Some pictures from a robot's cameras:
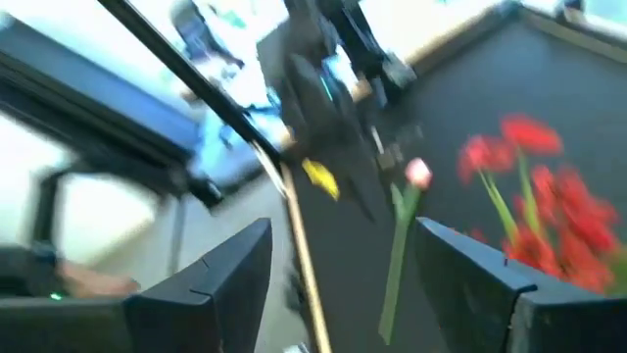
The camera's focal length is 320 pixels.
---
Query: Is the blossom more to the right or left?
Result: Right
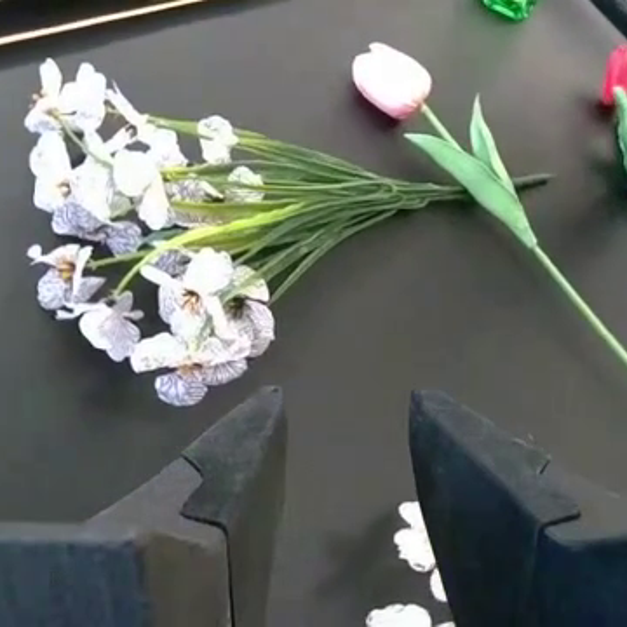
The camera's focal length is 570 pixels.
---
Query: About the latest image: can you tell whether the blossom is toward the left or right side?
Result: Left
